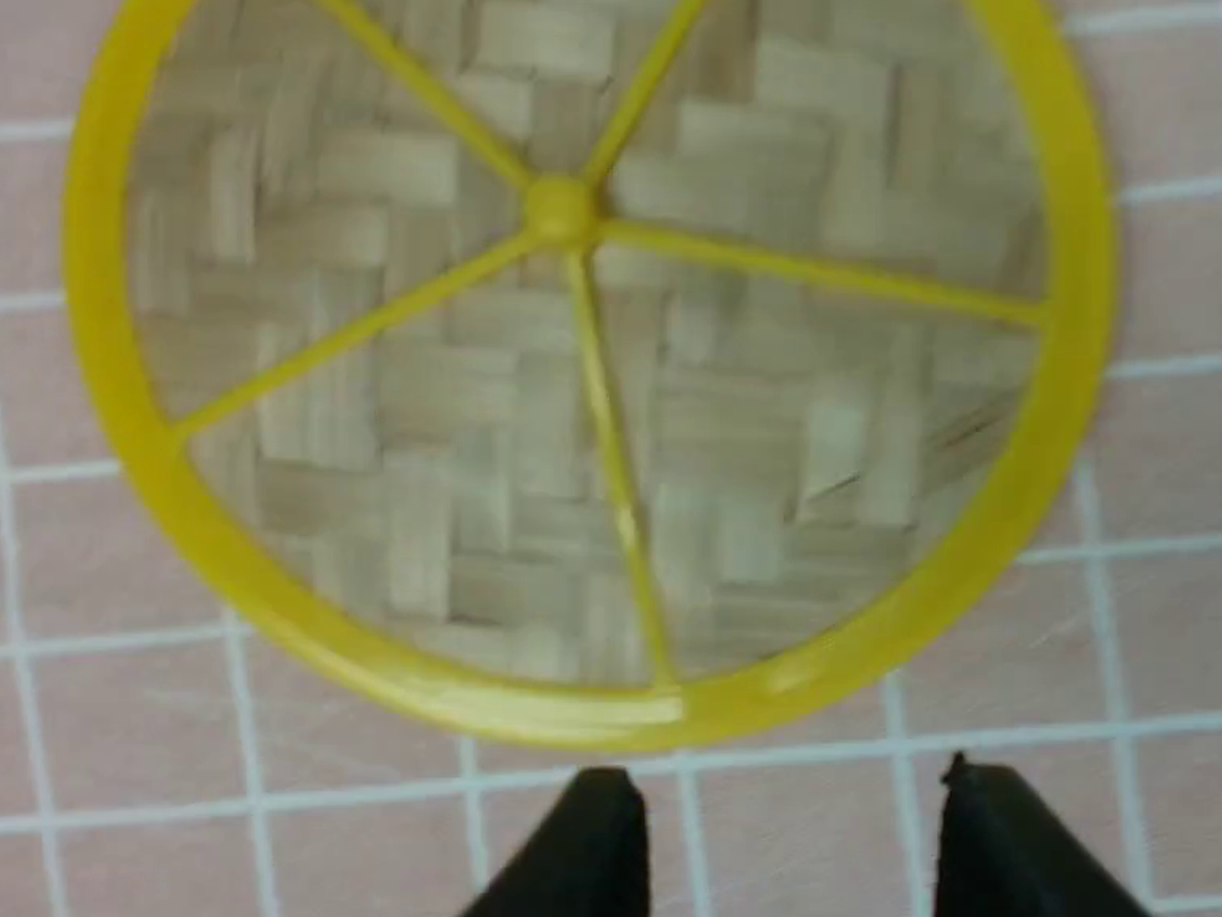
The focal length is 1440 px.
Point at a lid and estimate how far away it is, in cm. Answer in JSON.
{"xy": [567, 402], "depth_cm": 28.1}
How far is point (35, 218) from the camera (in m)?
0.316
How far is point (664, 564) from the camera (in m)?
0.286
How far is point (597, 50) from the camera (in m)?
0.286
